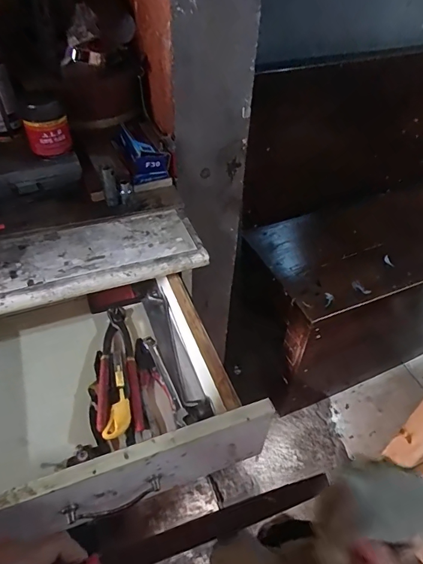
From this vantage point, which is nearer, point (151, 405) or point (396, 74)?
point (151, 405)

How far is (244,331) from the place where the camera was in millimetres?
1472

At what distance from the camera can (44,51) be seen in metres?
0.755

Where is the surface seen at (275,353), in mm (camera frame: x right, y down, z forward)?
(224, 249, 1403)

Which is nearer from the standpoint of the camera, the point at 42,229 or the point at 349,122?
the point at 42,229

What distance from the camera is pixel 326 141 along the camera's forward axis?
1406 mm

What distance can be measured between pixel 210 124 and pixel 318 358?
0.790 m

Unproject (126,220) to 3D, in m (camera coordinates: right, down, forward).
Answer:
(-0.143, -0.105, 0.683)

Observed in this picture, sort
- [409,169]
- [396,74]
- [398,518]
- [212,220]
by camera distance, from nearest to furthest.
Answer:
1. [398,518]
2. [212,220]
3. [396,74]
4. [409,169]

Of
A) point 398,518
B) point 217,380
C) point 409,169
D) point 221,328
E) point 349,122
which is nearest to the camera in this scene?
point 398,518

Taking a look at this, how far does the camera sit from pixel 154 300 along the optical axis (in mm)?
700

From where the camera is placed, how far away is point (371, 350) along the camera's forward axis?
151.8 cm

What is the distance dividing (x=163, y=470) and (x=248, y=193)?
1168 millimetres

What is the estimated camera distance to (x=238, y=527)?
1.092ft

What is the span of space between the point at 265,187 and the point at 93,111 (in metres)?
0.861

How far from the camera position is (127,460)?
43.6cm

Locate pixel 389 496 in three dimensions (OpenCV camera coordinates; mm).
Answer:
(103, 124, 234)

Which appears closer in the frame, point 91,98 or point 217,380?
point 217,380

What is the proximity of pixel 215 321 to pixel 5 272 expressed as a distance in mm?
557

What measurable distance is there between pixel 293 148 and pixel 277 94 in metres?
0.277

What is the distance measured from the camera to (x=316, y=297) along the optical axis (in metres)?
1.028

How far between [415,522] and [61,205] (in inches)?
26.30

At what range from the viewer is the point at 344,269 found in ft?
4.088
